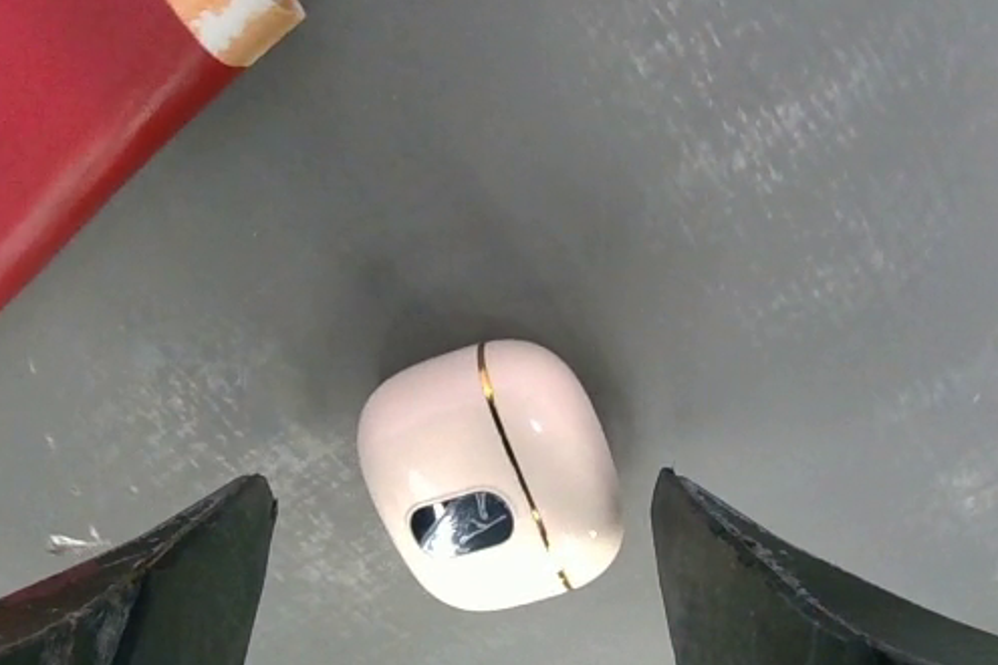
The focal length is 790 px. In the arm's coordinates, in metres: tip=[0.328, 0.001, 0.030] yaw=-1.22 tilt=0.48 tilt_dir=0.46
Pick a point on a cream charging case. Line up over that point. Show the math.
Cream charging case: at (488, 470)
Where the gripper would land: (461, 492)
Error right in the image ≈ 0.005 m
Error up in the image ≈ 0.008 m
Image right, in the arm's axes = (cos(yaw), sin(yaw)) = (cos(-1.22), sin(-1.22)) = (0.344, -0.939)
Image up, in the arm's axes = (-sin(yaw), cos(yaw)) = (0.939, 0.344)
Move = error right × image right + error up × image up = 0.005 × (0.344, -0.939) + 0.008 × (0.939, 0.344) = (0.009, -0.002) m
Target = tip + move = (0.328, 0.001) + (0.009, -0.002) = (0.337, -0.001) m
Distance to move = √(0.009² + (-0.002)²) = 0.009 m
Lined up already (within 0.02 m)? 0.009 < 0.02, so yes
